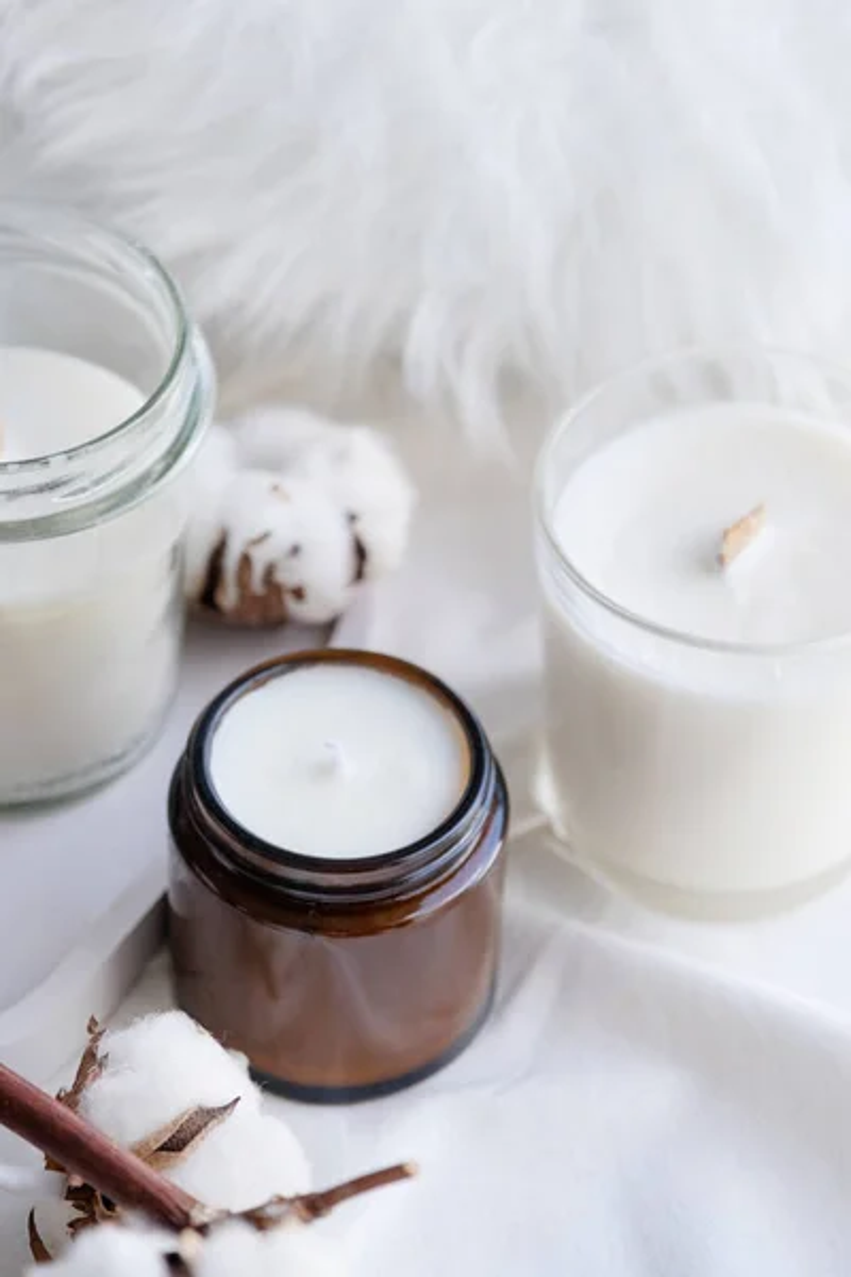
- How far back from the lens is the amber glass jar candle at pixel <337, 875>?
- 54.2 cm.
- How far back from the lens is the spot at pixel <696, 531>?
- 59.5 cm.
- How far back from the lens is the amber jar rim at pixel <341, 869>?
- 54.2 cm.
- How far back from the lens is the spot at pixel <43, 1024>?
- 56.7 cm.
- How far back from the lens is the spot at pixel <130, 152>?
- 64.3 cm.
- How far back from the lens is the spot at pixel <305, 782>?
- 56.1 cm.
